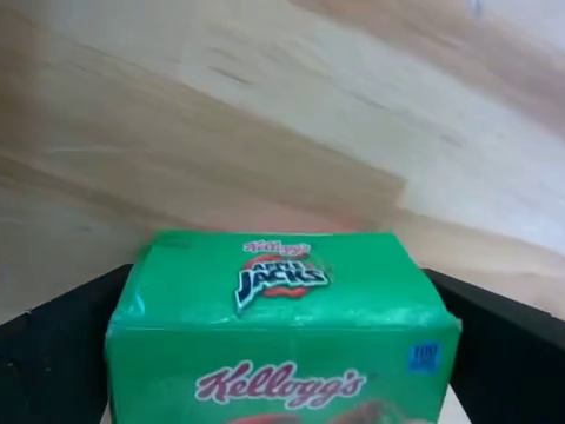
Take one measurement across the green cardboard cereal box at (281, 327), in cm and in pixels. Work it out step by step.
Actual size ≈ 7.3 cm
Edges: (108, 327), (459, 327)
Apparent size = 459 − 108 = 351 px
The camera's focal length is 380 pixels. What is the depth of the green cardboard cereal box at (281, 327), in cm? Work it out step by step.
Distance from the camera = focal length × actual size / apparent size = 380 × 7.3 / 351 = 7.9 cm
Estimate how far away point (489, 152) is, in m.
0.106
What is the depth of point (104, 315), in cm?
8.4
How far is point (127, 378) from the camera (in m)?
0.080
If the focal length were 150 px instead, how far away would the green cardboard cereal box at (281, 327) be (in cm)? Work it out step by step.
Distance from the camera = focal length × actual size / apparent size = 150 × 7.3 / 351 = 3.1 cm
